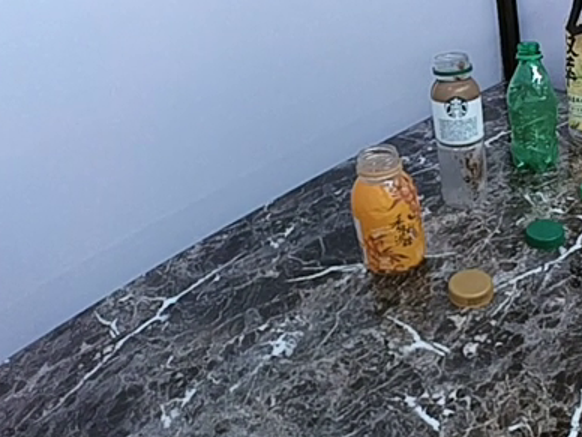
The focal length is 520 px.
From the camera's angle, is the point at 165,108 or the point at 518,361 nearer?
the point at 518,361

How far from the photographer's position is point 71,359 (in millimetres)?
494

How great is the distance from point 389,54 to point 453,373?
57.4 centimetres

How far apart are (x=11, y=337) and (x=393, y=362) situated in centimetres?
46.0

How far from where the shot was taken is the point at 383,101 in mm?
806

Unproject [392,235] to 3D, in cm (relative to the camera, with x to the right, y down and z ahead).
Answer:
(9.0, 1.4, 45.1)

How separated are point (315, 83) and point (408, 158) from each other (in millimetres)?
171

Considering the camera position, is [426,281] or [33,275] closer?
[426,281]

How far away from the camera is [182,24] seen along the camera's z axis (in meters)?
0.591

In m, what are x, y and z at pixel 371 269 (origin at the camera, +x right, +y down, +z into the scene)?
(0.077, 0.049, 0.486)

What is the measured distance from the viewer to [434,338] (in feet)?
1.290

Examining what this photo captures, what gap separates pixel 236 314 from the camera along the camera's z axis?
0.490m

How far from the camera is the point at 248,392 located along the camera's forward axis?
396 millimetres

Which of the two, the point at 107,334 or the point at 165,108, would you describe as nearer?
the point at 107,334

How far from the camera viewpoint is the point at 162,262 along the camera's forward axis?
0.658m

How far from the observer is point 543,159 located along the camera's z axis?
57.2 cm

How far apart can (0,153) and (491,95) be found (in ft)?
2.557
